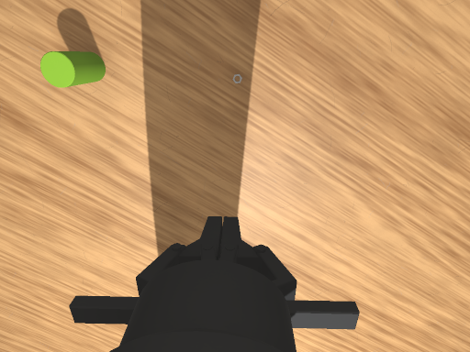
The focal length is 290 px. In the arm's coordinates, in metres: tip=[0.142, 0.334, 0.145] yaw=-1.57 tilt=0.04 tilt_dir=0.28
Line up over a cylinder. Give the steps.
Cylinder: at (72, 68)
Where the gripper would land: (234, 133)
Gap right in the image ≈ -0.155 m
Gap up in the image ≈ 0.079 m
Image right, in the arm's axes = (cos(yaw), sin(yaw)) = (cos(-1.57), sin(-1.57)) = (0.001, -1.000)
Image up, in the arm's axes = (-sin(yaw), cos(yaw)) = (1.000, 0.001)
Move = gap right × image right + gap up × image up = -0.155 × (0.001, -1.000) + 0.079 × (1.000, 0.001) = (0.079, 0.155) m
Target = tip + move = (0.142, 0.334) + (0.079, 0.155) = (0.221, 0.489) m
Distance to move = √(0.079² + 0.155²) = 0.174 m
Lined up to begin with (within 0.02 m)? 0.174 ≥ 0.02, so no
